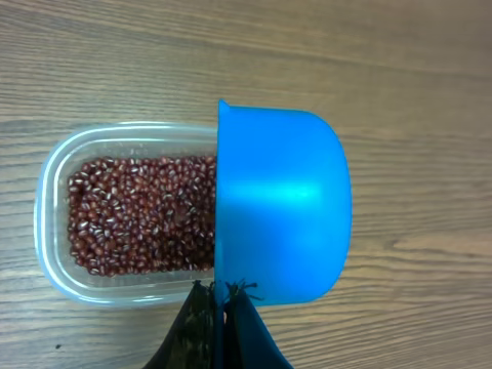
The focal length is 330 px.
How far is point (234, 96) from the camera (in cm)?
32.6
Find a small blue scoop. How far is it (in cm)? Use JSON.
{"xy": [283, 179], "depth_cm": 10.7}
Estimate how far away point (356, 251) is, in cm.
33.9
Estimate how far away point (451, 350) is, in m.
0.356
